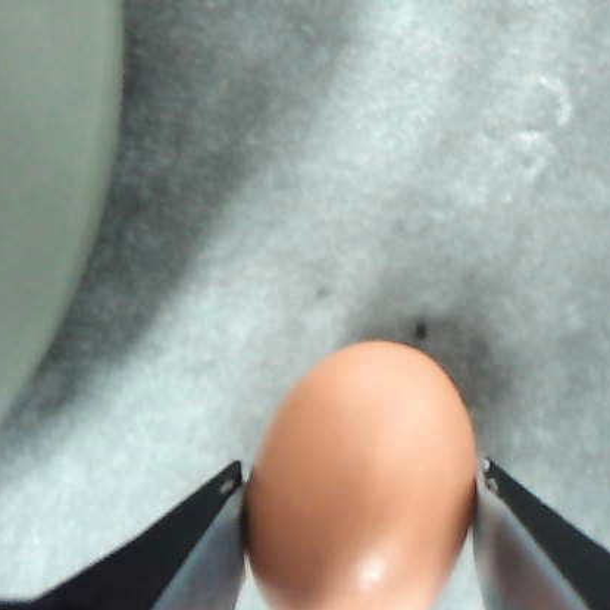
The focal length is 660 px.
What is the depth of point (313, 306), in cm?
15.3
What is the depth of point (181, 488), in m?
0.156
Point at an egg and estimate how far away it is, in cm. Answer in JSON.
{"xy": [359, 500], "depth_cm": 10.8}
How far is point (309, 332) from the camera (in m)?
0.153
